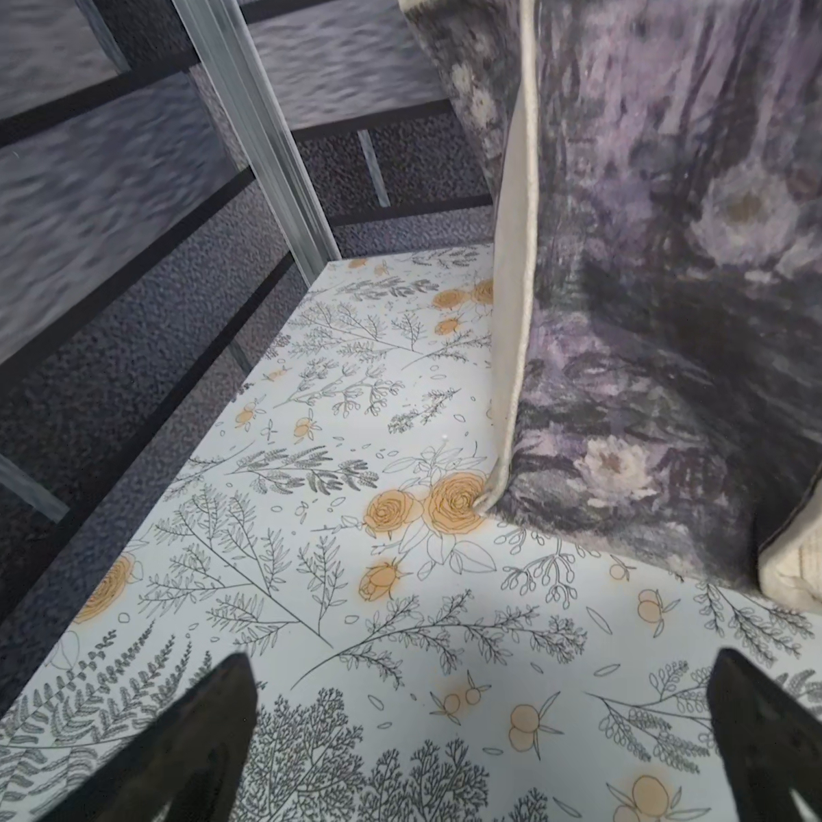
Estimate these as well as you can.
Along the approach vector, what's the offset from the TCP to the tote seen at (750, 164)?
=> 7.5 centimeters
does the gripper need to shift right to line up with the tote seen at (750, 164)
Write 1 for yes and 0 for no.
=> 1
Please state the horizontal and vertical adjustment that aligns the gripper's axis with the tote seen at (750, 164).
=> 7.3 centimeters right / 8.7 centimeters up
